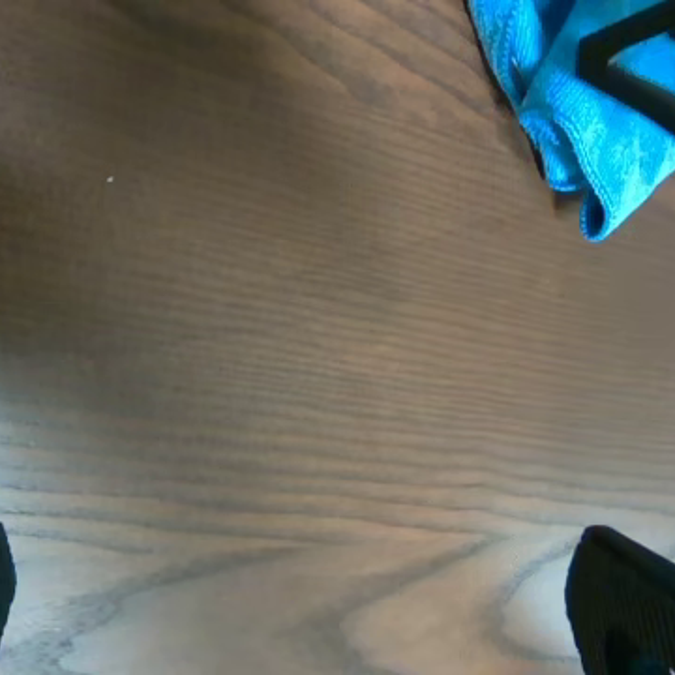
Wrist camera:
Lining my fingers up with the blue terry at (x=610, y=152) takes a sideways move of 14.3 centimeters to the right.
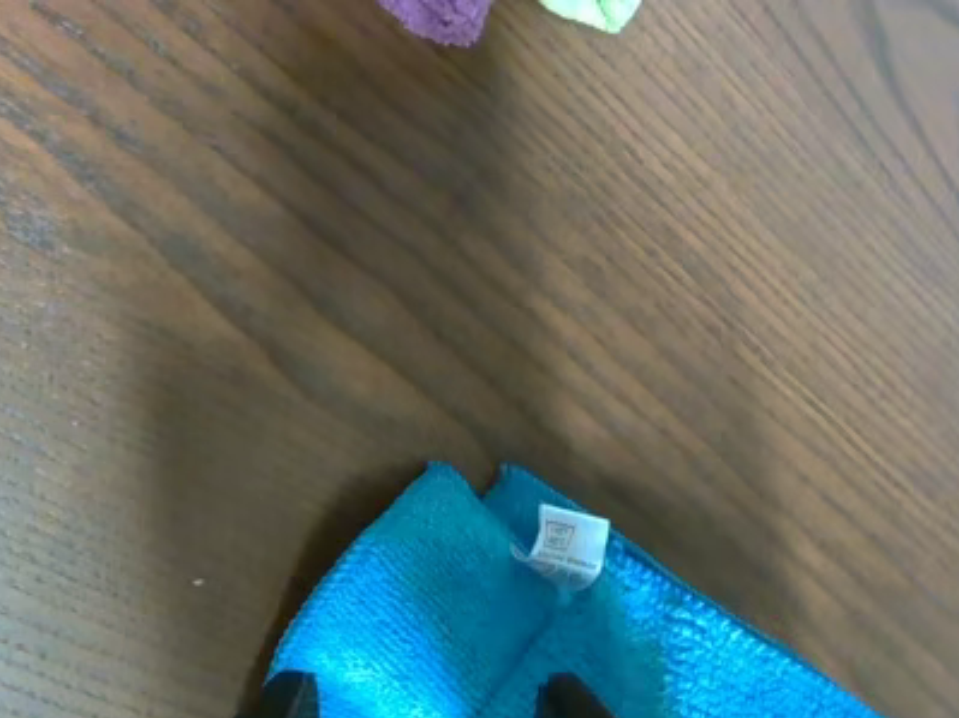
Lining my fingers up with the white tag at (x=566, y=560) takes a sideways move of 3.8 centimeters to the right.
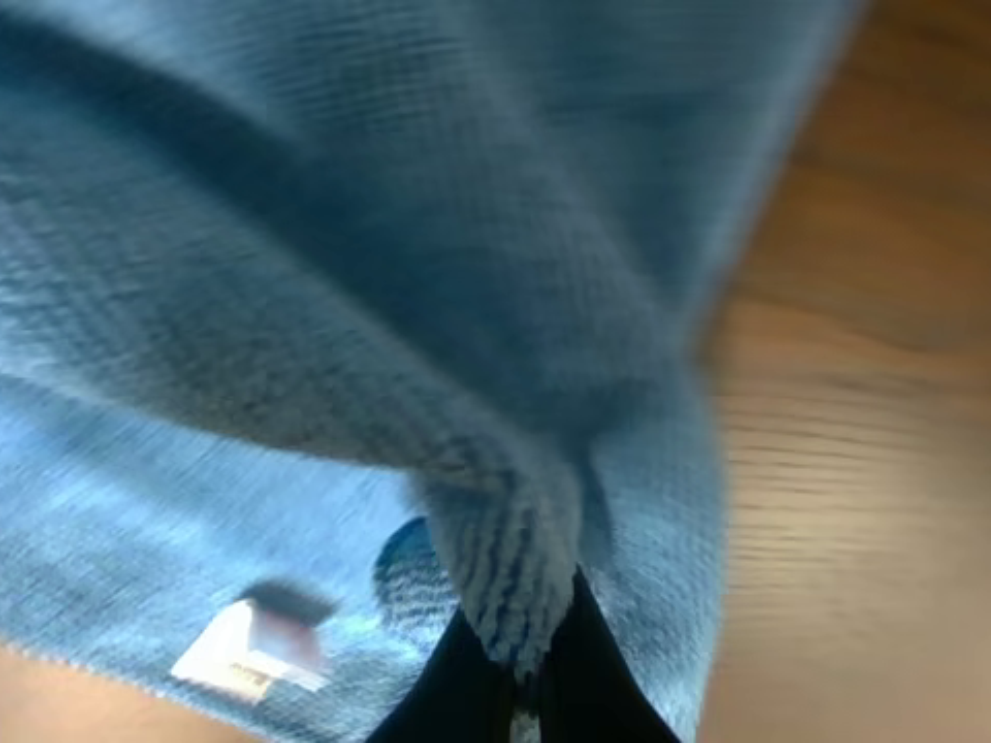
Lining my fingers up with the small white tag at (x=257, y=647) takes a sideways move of 5.8 centimeters to the left.
